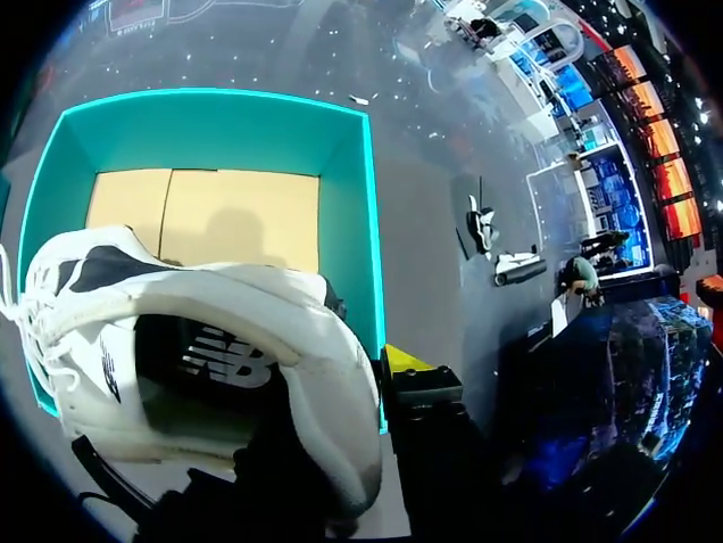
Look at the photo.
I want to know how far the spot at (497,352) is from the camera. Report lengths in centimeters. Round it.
168 cm
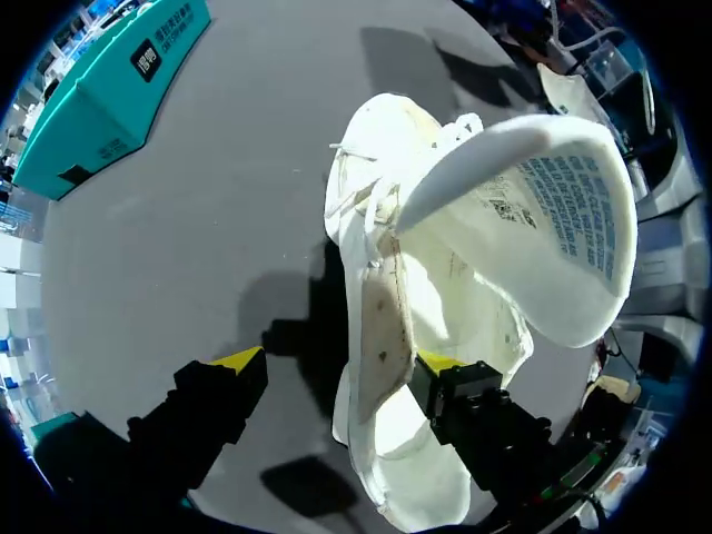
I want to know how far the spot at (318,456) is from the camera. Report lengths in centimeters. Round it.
16 cm
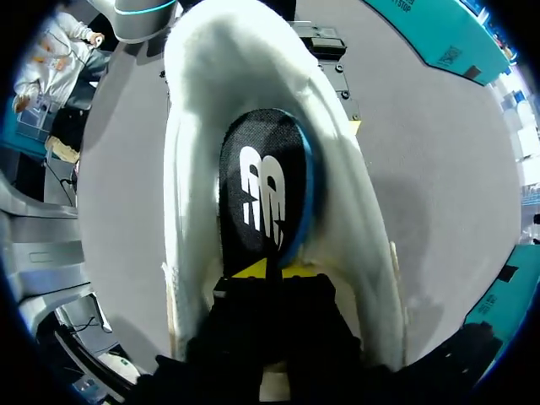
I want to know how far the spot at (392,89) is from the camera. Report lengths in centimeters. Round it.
14 cm
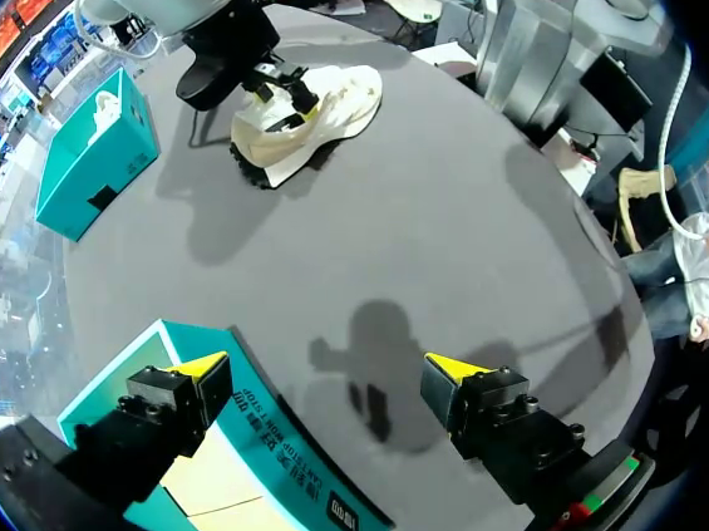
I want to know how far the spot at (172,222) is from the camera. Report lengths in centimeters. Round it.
36 cm
